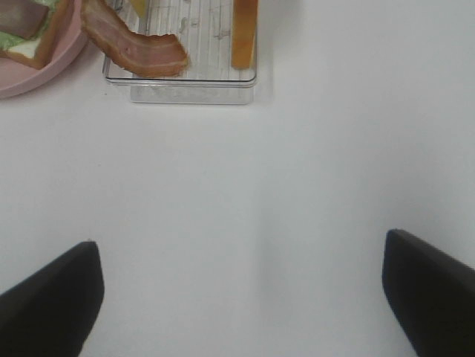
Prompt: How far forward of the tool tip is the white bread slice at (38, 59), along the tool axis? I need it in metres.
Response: 0.275 metres

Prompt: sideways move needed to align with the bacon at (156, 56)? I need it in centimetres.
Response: left 7.4 centimetres

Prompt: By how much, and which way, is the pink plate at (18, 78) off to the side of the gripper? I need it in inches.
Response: left 8.1 inches

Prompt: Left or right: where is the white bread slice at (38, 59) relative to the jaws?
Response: left

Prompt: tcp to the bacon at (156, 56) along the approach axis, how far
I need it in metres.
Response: 0.279 metres

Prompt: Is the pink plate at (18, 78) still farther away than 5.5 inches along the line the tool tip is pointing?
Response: yep

